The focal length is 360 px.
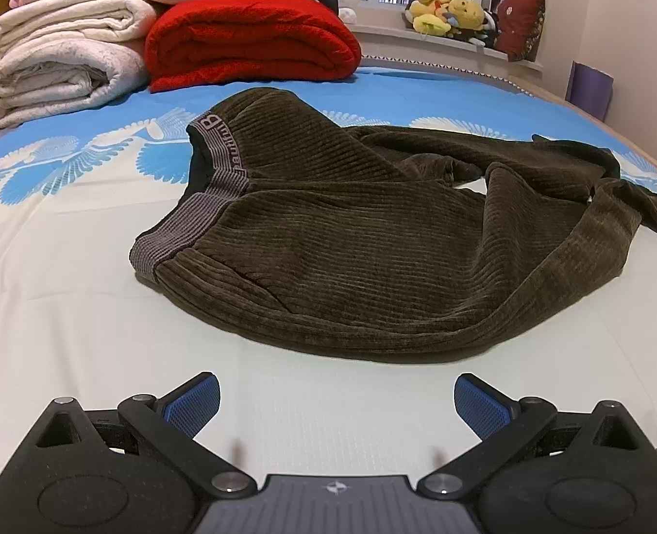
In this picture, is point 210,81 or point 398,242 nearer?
point 398,242

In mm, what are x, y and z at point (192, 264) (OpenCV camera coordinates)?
(-106, -3, 268)

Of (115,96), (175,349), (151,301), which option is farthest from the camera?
(115,96)

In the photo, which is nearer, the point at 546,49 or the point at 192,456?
the point at 192,456

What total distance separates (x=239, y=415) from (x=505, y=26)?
184.9 cm

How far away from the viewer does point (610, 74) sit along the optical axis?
1079mm

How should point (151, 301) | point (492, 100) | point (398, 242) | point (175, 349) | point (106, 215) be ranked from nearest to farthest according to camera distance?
point (175, 349) < point (151, 301) < point (398, 242) < point (106, 215) < point (492, 100)

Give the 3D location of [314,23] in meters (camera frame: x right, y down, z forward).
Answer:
(-0.039, -0.618, 0.765)

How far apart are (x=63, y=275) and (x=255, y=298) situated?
20.7cm

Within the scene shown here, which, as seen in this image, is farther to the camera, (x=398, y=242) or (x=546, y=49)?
(x=546, y=49)

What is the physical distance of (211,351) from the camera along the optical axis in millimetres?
235

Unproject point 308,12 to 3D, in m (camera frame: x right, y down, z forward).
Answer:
(-0.056, -0.647, 0.751)

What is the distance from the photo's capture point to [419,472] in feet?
0.58

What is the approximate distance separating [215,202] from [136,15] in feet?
2.74

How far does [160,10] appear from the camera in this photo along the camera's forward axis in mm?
757

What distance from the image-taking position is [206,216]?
12.35 inches

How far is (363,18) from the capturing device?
1.76 meters

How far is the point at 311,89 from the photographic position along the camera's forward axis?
81.3 centimetres

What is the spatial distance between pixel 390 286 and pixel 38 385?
285 mm

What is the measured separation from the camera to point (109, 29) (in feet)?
2.26

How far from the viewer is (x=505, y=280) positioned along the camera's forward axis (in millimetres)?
279

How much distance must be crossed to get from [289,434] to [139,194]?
0.35m

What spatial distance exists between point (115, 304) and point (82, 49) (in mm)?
847
